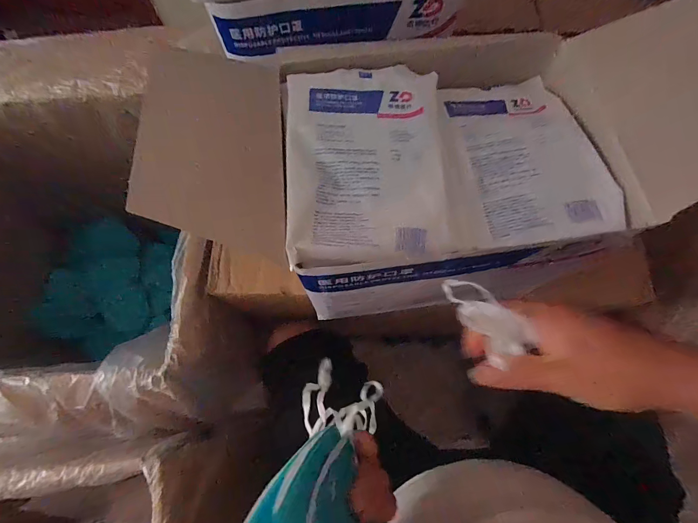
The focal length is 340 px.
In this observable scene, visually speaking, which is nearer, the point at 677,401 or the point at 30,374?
the point at 677,401

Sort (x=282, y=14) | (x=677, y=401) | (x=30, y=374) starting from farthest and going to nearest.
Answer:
1. (x=30, y=374)
2. (x=282, y=14)
3. (x=677, y=401)

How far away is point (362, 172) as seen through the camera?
0.879ft

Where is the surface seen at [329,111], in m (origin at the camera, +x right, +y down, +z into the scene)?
(-0.016, -0.123, 0.280)

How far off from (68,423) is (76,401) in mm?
51

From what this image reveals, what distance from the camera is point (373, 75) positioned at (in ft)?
0.96

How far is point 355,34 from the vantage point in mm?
370

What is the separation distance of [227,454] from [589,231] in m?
0.46

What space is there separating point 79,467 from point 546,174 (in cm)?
54.5

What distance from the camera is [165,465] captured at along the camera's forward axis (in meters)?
0.37

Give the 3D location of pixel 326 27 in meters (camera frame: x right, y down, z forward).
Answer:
(-0.024, -0.249, 0.362)

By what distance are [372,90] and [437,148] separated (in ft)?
0.24

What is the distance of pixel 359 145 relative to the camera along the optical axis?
0.898ft

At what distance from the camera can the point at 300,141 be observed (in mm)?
270

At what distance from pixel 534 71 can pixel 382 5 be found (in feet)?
0.55

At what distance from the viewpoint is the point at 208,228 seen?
0.43 meters

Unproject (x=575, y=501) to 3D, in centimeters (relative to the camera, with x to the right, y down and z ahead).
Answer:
(19.7, 20.8, 29.5)

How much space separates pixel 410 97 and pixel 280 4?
0.579 feet

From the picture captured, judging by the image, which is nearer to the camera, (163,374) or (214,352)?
(163,374)

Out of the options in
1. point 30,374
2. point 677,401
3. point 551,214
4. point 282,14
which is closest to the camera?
point 677,401

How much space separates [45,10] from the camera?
2.530ft

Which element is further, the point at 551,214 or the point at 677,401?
the point at 551,214

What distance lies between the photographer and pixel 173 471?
37.1 cm
